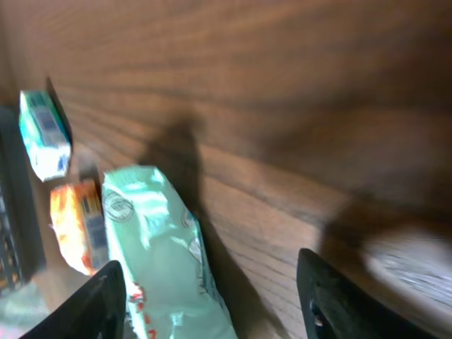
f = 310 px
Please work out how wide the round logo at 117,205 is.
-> 0.014 meters
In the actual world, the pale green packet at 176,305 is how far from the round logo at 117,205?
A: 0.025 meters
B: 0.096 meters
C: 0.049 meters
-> C
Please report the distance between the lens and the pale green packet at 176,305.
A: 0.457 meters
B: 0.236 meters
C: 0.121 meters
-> C
